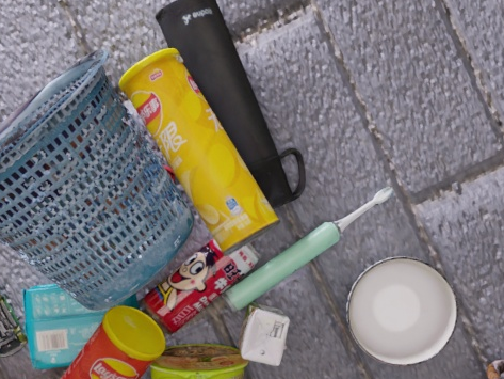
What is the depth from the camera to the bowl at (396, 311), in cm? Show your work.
Edges: (347, 311), (457, 311)
True span across the view ≈ 11.9 cm
Apparent span = 457 - 347 = 110 px
Focal length ≈ 980 px
Distance from the camera = focal length × true span / apparent span = 980 × 11.9 / 110 = 106.0 cm
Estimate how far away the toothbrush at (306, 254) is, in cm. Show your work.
Edges: (227, 306), (392, 188)
True span across the view ≈ 22.2 cm
Apparent span = √((392 - 227)² + (306 - 188)²) = 203 px
Distance from the camera = focal length × true span / apparent span = 980 × 22.2 / 203 = 107.2 cm
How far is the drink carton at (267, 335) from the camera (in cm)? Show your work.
Edges: (270, 308), (258, 362)
True span across the view ≈ 5.9 cm
Apparent span = √((270 - 258)² + (362 - 308)²) = 55 px
Distance from the camera = focal length × true span / apparent span = 980 × 5.9 / 55 = 105.1 cm
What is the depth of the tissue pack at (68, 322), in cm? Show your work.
Edges: (54, 284), (54, 368)
True span across the view ≈ 9.4 cm
Apparent span = 368 - 284 = 84 px
Distance from the camera = focal length × true span / apparent span = 980 × 9.4 / 84 = 109.7 cm
